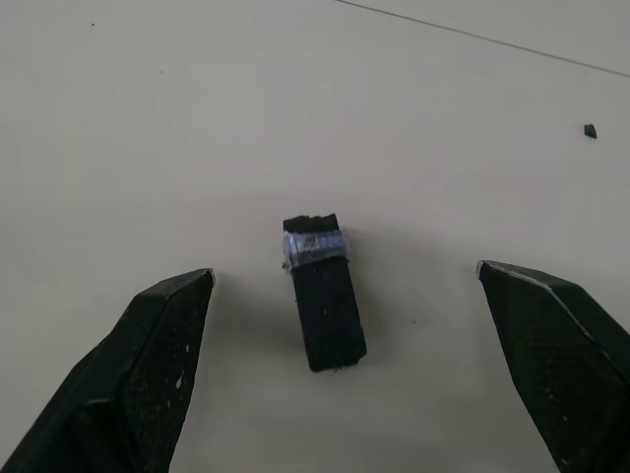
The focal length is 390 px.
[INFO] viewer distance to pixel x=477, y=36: 152 mm
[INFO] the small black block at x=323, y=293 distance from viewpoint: 94 mm
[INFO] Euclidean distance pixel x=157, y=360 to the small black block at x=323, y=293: 41 mm
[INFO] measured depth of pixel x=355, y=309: 94 mm
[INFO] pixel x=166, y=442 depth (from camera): 71 mm
